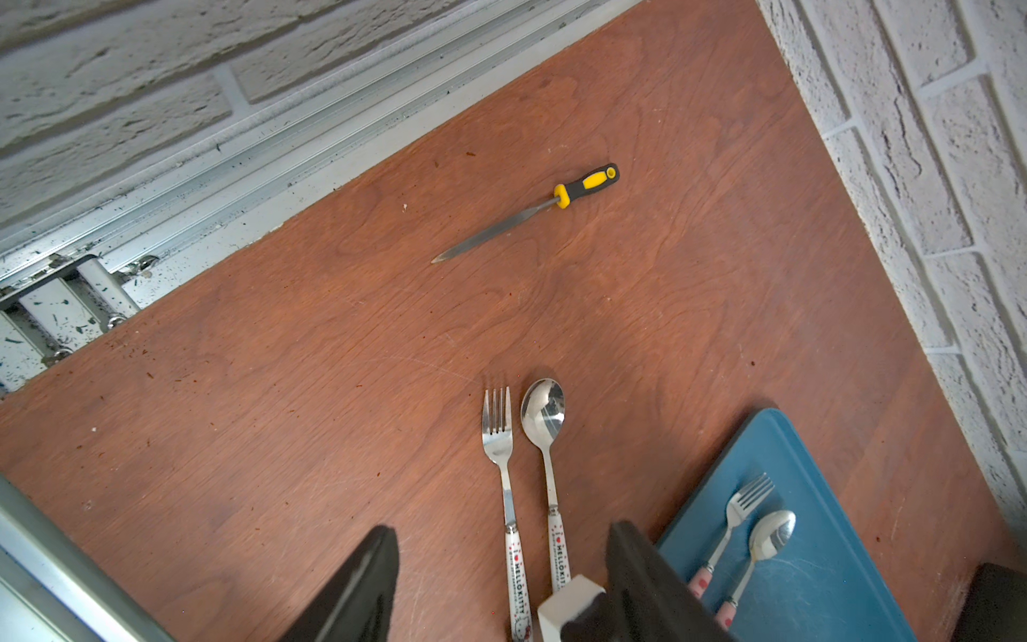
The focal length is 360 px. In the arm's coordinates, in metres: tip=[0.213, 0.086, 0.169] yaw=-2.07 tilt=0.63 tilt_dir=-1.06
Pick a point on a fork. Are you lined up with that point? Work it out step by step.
Fork: pixel (497, 422)
Where the gripper would land if lowered straight down: (419, 418)
Error right in the picture ~ 0.057 m
Error up in the picture ~ -0.006 m
Picture right, in the arm's axes = (cos(yaw), sin(yaw)) = (cos(-2.07), sin(-2.07)) = (-0.479, -0.878)
Picture up, in the arm's axes = (-sin(yaw), cos(yaw)) = (0.878, -0.479)
Move = error right * picture right + error up * picture up = 0.057 * (-0.479, -0.878) + (-0.006) * (0.878, -0.479) = (-0.033, -0.047) m
Goal = tip + move = (0.213, 0.086) + (-0.033, -0.047) = (0.180, 0.039) m
Length of the move = sqrt((-0.033)**2 + (-0.047)**2) = 0.057 m
Lined up (within 0.02 m)? 0.057 >= 0.02, so no
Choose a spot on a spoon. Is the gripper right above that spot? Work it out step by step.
Spoon: pixel (772, 531)
Where the gripper would land if lowered straight down: (419, 418)
Error right in the picture ~ 0.320 m
Error up in the picture ~ -0.114 m
Picture right, in the arm's axes = (cos(yaw), sin(yaw)) = (cos(-2.07), sin(-2.07)) = (-0.479, -0.878)
Picture up, in the arm's axes = (-sin(yaw), cos(yaw)) = (0.878, -0.479)
Move = error right * picture right + error up * picture up = 0.320 * (-0.479, -0.878) + (-0.114) * (0.878, -0.479) = (-0.253, -0.226) m
Goal = tip + move = (0.213, 0.086) + (-0.253, -0.226) = (-0.040, -0.140) m
Length of the move = sqrt((-0.253)**2 + (-0.226)**2) = 0.339 m
Lined up (within 0.02 m)? 0.339 >= 0.02, so no
